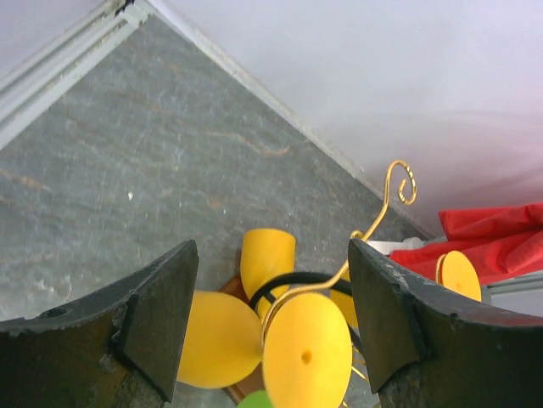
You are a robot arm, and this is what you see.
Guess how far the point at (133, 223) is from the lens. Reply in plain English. I'd say 44.9 centimetres.
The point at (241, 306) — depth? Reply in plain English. The depth is 31.4 centimetres.
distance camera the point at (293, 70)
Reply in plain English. Its depth is about 61.6 centimetres.
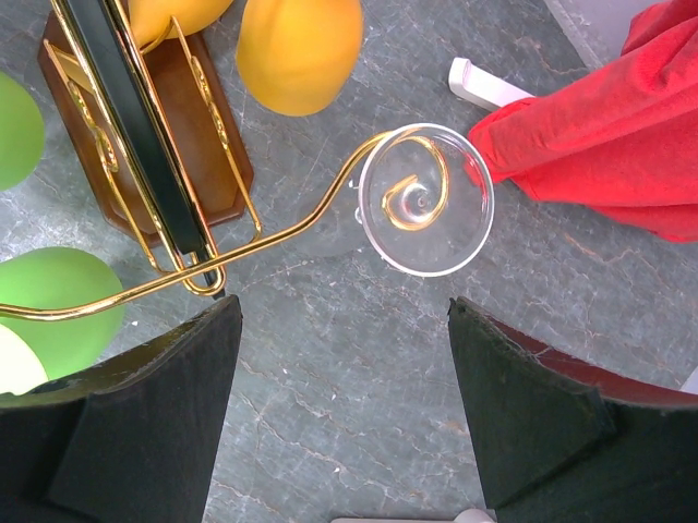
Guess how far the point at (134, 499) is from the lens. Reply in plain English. I'd say 7.8 centimetres.
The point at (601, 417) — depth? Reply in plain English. The depth is 6.1 centimetres.
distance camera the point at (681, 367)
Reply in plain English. Its depth is about 58.0 centimetres.
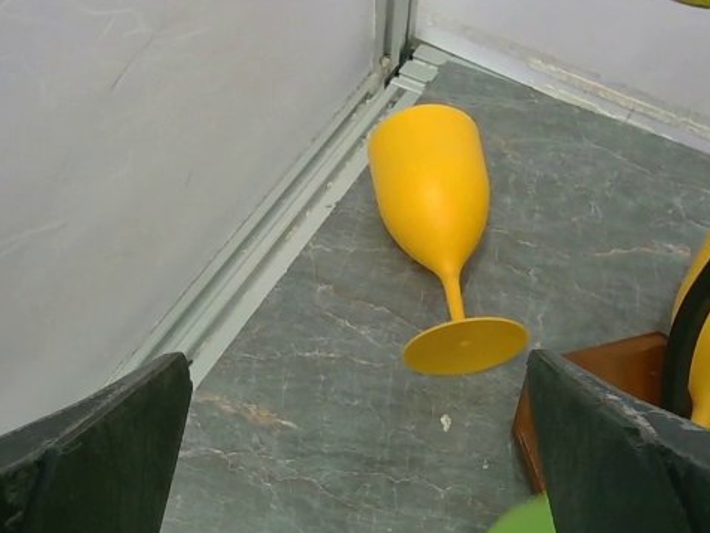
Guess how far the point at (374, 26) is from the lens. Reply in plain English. I'd say 57.5 centimetres.
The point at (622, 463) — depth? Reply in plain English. The depth is 9.2 centimetres.
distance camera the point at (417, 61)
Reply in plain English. Its depth is about 58.4 centimetres.
